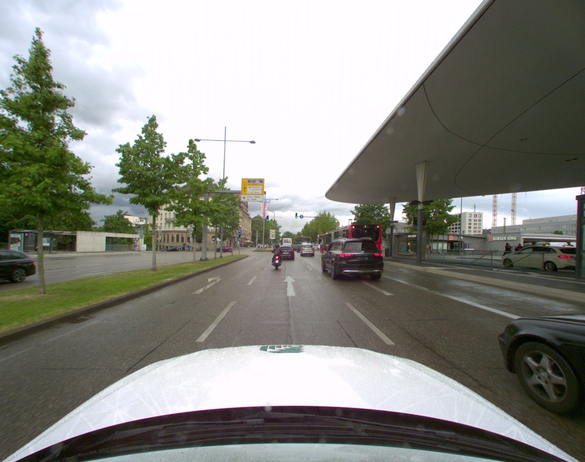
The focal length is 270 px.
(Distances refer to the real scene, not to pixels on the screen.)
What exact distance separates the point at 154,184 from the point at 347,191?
72.8ft

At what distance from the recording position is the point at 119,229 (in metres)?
56.5

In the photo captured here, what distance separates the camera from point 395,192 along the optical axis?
29.7m

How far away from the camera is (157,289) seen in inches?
347

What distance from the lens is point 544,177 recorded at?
2255 cm

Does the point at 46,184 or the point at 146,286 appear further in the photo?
the point at 146,286

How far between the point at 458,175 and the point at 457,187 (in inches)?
187

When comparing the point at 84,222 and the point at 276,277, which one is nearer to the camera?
the point at 84,222

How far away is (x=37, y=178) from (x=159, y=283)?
4639 millimetres

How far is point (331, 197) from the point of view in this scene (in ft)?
117

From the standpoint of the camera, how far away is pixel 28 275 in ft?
36.5

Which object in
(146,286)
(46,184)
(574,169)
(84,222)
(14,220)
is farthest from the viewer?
(14,220)

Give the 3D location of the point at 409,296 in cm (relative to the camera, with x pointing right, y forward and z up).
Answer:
(336, 782, -189)

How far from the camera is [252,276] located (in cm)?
1291

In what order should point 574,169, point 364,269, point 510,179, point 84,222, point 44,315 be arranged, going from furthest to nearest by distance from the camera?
point 510,179
point 574,169
point 364,269
point 84,222
point 44,315

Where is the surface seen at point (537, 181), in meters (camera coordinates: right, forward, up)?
(20.67, 23.98, 4.02)

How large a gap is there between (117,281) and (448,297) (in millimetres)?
11509

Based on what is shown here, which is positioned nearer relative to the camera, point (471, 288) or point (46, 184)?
point (46, 184)

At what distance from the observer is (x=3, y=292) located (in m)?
7.86

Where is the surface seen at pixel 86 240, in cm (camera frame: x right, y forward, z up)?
(-3055, 3763, -141)

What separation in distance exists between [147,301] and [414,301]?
7196 millimetres

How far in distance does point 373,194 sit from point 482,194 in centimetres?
1099

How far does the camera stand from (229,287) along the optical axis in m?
9.62
